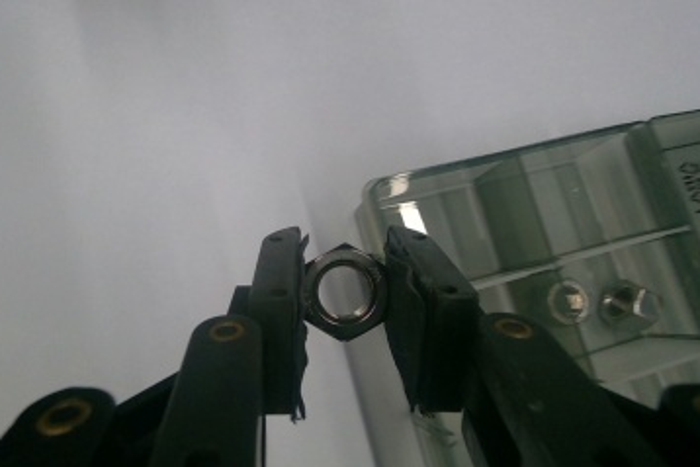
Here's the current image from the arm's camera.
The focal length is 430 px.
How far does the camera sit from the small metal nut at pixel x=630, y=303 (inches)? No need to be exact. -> 8 inches
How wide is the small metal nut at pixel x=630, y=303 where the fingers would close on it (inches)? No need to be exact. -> 1 inch
